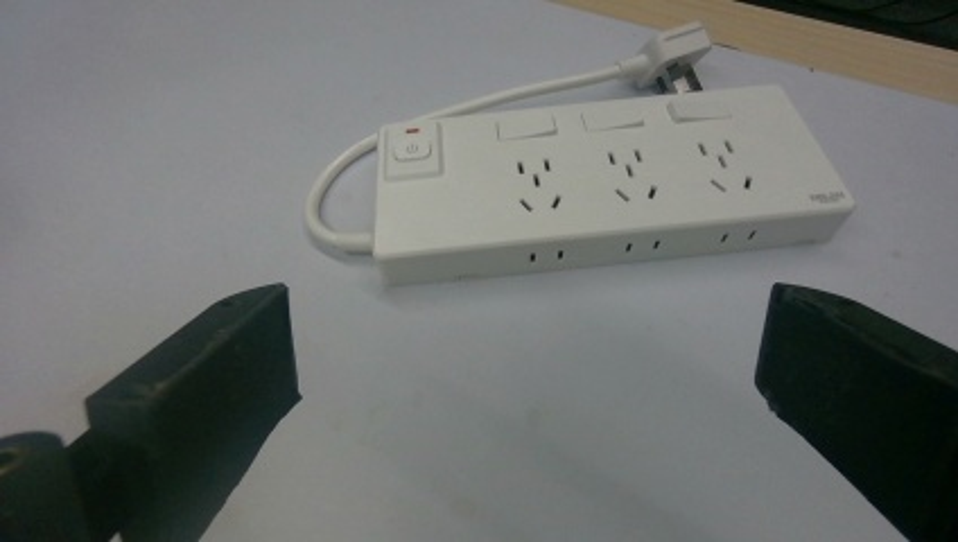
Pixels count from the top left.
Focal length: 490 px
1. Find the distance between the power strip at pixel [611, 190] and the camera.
22.6 centimetres.
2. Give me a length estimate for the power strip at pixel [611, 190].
25.2 centimetres.
